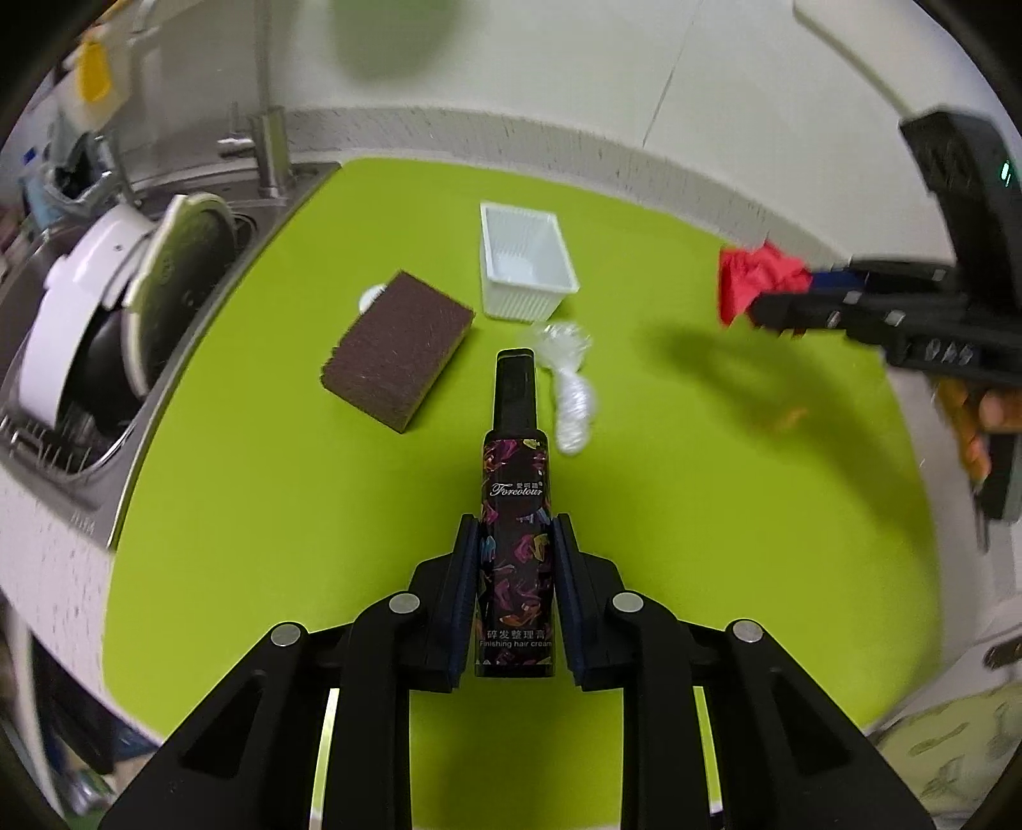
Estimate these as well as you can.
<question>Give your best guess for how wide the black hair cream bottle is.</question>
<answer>2.1 cm</answer>
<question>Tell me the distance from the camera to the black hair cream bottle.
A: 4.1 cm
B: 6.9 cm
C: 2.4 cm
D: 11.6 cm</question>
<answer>D: 11.6 cm</answer>
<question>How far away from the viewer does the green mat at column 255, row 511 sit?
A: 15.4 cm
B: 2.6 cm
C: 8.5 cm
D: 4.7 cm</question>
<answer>A: 15.4 cm</answer>
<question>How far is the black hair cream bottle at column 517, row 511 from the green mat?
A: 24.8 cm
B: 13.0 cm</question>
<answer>B: 13.0 cm</answer>
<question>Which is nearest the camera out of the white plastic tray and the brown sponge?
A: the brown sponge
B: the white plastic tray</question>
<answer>A: the brown sponge</answer>
